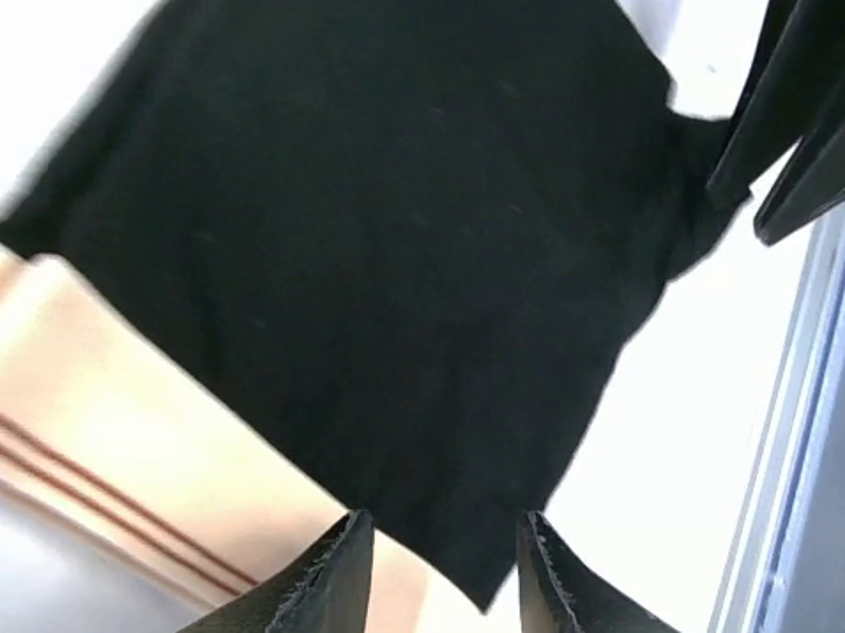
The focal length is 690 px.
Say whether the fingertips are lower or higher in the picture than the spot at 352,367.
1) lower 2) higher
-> 1
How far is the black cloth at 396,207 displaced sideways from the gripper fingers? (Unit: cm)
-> 1.5 cm to the left
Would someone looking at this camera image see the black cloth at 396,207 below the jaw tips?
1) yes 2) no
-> 2
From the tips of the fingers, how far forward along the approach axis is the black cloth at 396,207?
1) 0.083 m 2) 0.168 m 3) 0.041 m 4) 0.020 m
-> 1
